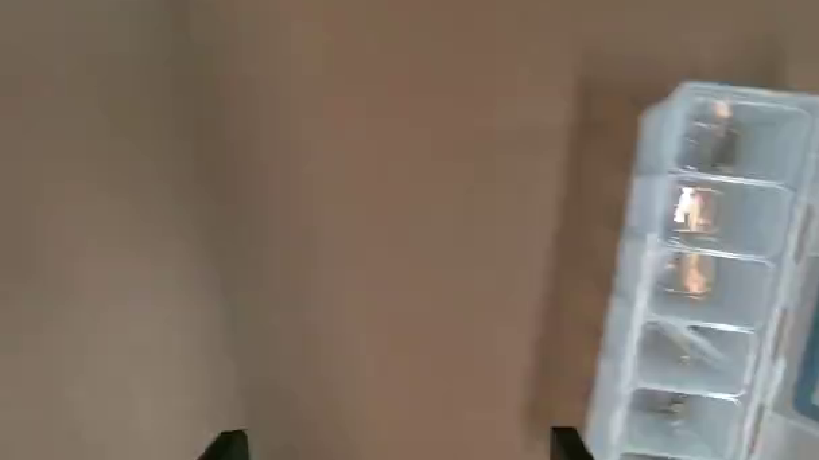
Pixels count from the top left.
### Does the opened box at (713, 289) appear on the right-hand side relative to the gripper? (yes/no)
Yes

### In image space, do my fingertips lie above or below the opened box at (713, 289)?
Below

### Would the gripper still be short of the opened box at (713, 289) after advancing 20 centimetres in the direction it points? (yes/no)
Yes

